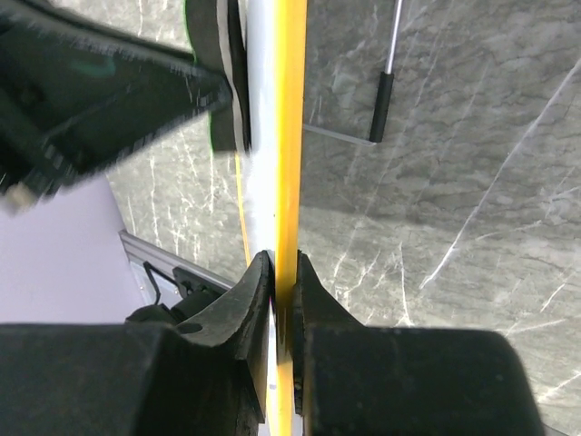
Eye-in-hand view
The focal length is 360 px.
(1) What is the distance between the camera and the surface at 211,168 (millimetres)?
Solution: approximately 447 mm
(2) Tell me the distance from the viewpoint to the surface at 102,90. (in millimetres)
Solution: approximately 149 mm
(3) what is distance of the surface at 25,33 to the camera
(in millimetres)
Solution: approximately 133 mm
(4) Camera-to-surface at 395,30 range (millimetres)?
Solution: approximately 246 mm
(5) Quick one: depth of the surface at 373,59 (millimetres)?
Solution: approximately 264 mm
